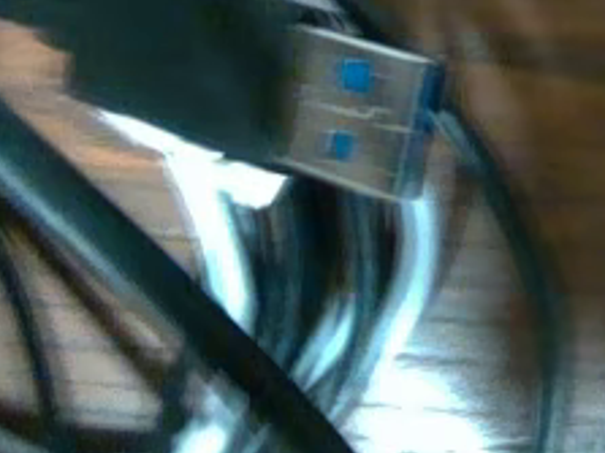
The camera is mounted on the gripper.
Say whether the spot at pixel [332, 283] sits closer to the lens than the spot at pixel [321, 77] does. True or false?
False.
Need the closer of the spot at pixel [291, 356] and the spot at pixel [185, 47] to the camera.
The spot at pixel [185, 47].
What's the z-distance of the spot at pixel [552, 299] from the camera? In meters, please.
Roughly 0.113 m.
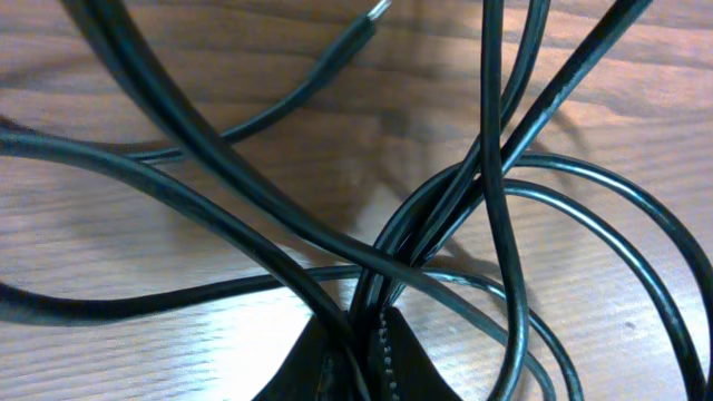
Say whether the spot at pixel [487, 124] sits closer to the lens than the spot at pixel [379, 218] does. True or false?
True.
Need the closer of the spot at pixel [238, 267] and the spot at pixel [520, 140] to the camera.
The spot at pixel [520, 140].
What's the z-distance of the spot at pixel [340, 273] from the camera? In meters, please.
Roughly 0.123 m.
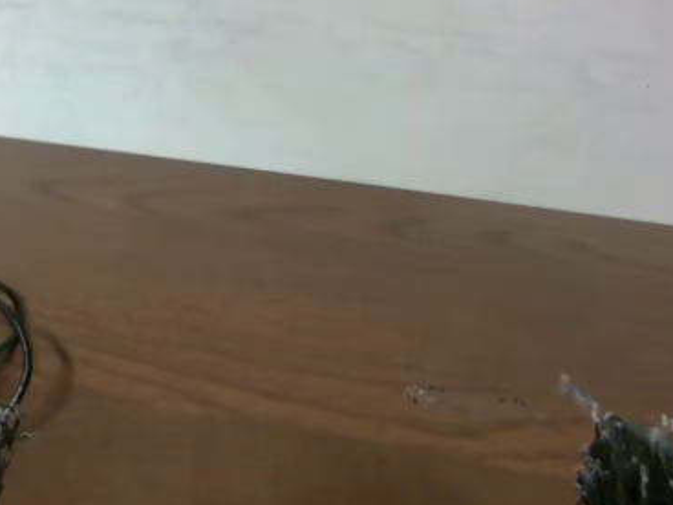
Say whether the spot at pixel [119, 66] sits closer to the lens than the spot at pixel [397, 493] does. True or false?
False.
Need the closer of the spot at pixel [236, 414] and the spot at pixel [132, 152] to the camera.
The spot at pixel [236, 414].
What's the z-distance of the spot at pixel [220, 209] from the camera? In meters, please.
Roughly 0.528 m.
